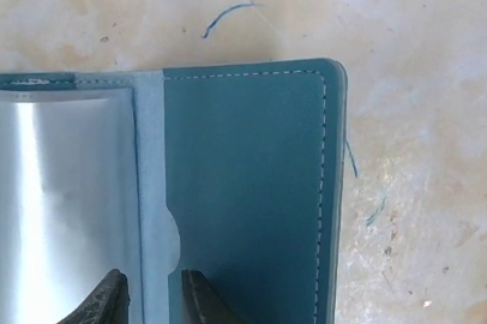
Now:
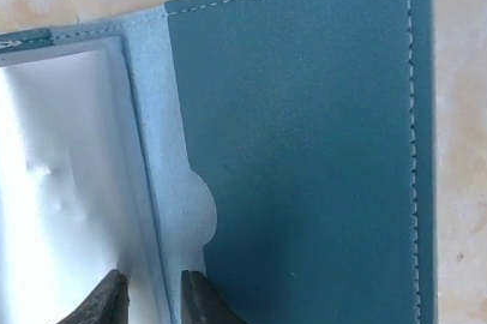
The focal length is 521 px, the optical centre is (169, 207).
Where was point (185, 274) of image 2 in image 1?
moved
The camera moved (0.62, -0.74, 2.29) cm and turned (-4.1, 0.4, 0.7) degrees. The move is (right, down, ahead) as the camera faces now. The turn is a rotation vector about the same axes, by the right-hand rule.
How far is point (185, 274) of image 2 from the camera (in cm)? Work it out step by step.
In image 1: it moved, so can't triangulate
Depth by eye: about 14.3 cm
